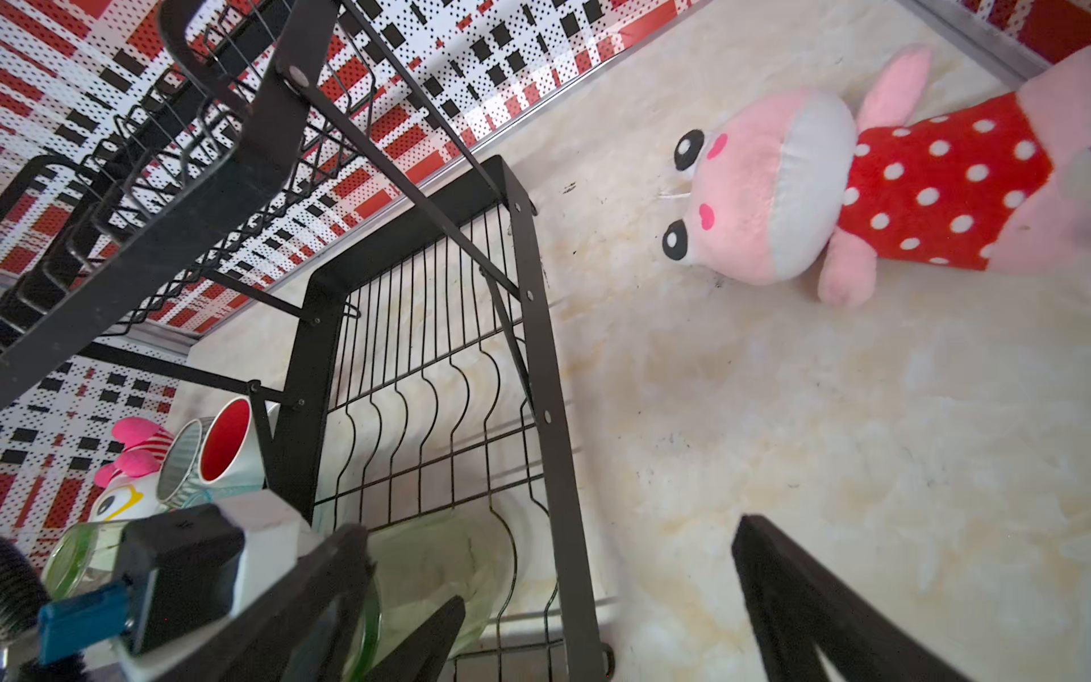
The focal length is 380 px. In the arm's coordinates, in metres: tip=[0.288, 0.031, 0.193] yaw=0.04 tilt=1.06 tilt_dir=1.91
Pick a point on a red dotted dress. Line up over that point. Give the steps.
Red dotted dress: at (941, 178)
Spot straight below the gripper: (688, 566)
Offset right in the picture: about 0.167 m
Offset up in the picture: about 0.159 m
Picture right, in the arm's axes = (cos(yaw), sin(yaw)) = (cos(0.04), sin(0.04)) = (0.999, 0.040)
Picture up, in the arm's axes = (-sin(yaw), cos(yaw)) = (-0.040, 0.999)
Move = offset right * picture right + offset up * picture up = 0.167 * (0.999, 0.040) + 0.159 * (-0.040, 0.999) = (0.160, 0.166) m
New position = tip + move = (0.288, 0.031) + (0.160, 0.166) = (0.448, 0.197) m
Distance to move = sqrt(0.160^2 + 0.166^2) = 0.231 m
Lined up already (within 0.02 m)? 0.231 >= 0.02, so no
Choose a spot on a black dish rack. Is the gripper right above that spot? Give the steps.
Black dish rack: at (422, 351)
Spot straight below the gripper: (688, 566)
Offset right in the picture: about -0.229 m
Offset up in the picture: about 0.179 m
Picture right, in the arm's axes = (cos(yaw), sin(yaw)) = (cos(0.04), sin(0.04)) = (0.999, 0.040)
Picture up, in the arm's axes = (-sin(yaw), cos(yaw)) = (-0.040, 0.999)
Move = offset right * picture right + offset up * picture up = -0.229 * (0.999, 0.040) + 0.179 * (-0.040, 0.999) = (-0.236, 0.170) m
New position = tip + move = (0.288, 0.031) + (-0.236, 0.170) = (0.052, 0.201) m
Distance to move = sqrt((-0.236)^2 + 0.170^2) = 0.291 m
Lined up (within 0.02 m)? 0.291 >= 0.02, so no
